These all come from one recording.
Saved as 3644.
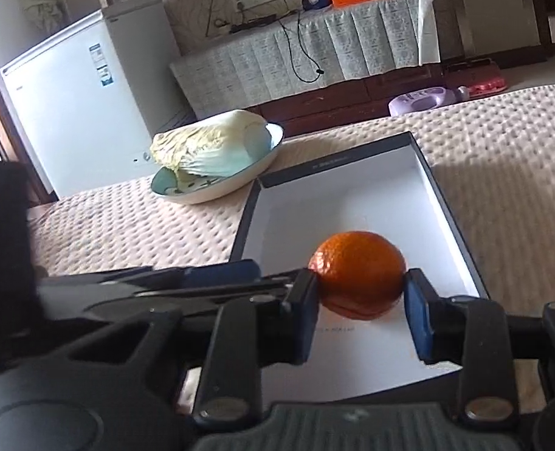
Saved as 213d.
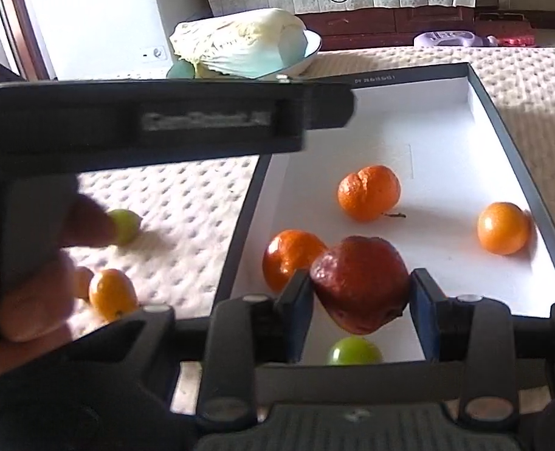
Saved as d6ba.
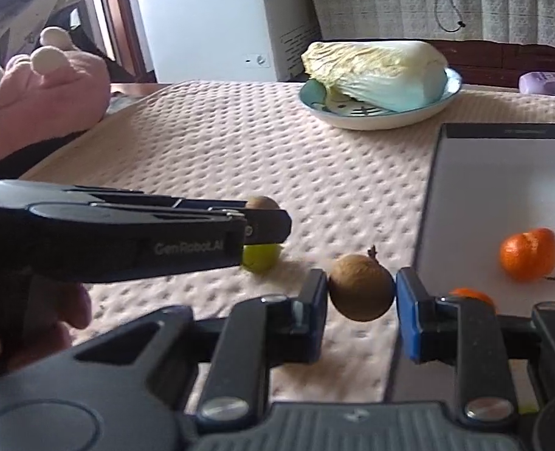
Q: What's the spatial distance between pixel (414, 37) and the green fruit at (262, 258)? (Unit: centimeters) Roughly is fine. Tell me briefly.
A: roughly 169 centimetres
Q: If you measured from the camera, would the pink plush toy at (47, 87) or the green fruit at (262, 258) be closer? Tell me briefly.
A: The green fruit is in front.
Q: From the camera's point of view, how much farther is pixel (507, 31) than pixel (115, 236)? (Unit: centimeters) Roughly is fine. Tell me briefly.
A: by 132 centimetres
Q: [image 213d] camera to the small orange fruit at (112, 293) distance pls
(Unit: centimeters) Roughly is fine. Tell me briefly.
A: I'd say 27 centimetres.
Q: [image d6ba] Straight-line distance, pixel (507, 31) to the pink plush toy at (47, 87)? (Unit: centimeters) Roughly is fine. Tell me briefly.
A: Close to 160 centimetres.
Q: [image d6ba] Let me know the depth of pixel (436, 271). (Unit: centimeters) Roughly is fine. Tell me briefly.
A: I'd say 30 centimetres.
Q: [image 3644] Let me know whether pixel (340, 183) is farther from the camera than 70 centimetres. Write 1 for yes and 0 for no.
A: 0
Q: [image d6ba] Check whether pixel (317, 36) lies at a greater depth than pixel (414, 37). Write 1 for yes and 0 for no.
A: 1
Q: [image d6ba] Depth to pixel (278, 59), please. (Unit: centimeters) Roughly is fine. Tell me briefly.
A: Pixel (278, 59) sits about 194 centimetres away.
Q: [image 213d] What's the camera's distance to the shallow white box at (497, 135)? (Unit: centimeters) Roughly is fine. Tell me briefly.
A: Looks like 29 centimetres.
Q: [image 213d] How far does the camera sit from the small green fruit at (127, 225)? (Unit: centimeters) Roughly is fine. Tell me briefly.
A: Roughly 34 centimetres from the viewpoint.
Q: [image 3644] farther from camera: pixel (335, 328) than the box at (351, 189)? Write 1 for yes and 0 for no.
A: 0
